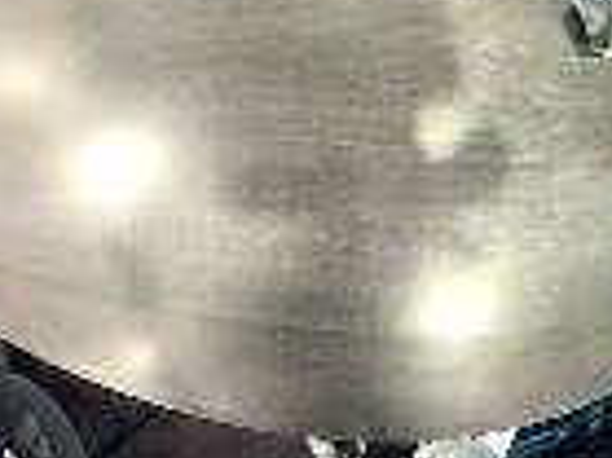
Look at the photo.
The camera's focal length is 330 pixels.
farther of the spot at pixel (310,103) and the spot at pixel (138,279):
the spot at pixel (138,279)
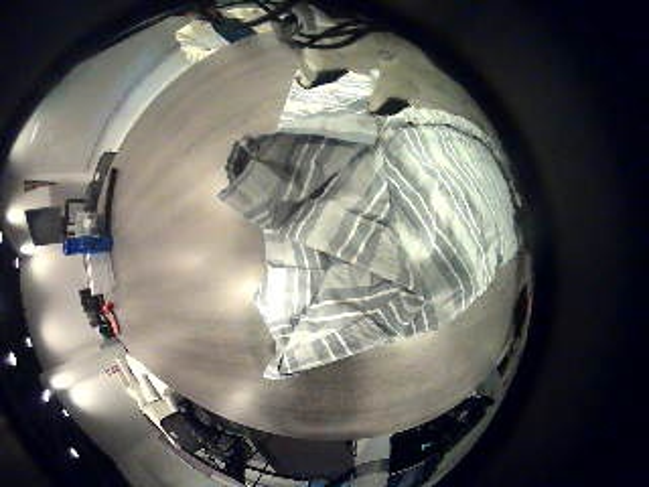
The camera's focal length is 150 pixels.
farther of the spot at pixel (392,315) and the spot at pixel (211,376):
the spot at pixel (211,376)
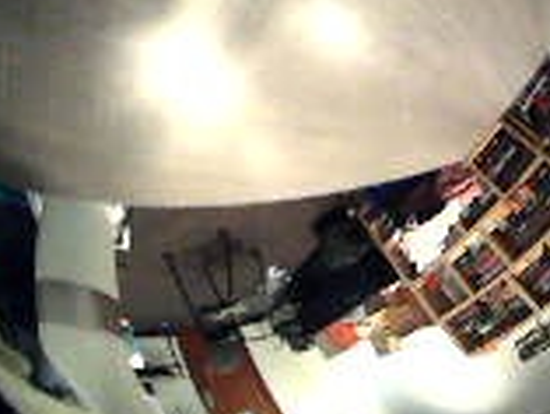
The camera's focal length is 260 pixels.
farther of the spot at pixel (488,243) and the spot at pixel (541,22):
the spot at pixel (488,243)
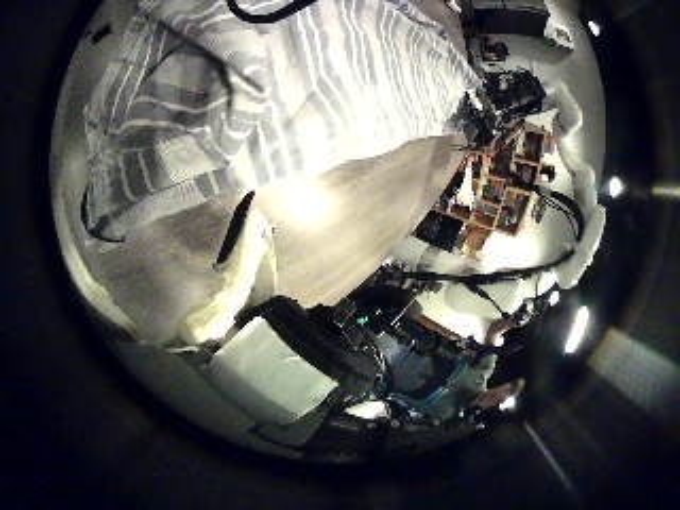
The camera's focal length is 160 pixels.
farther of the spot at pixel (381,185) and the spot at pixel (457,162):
the spot at pixel (457,162)
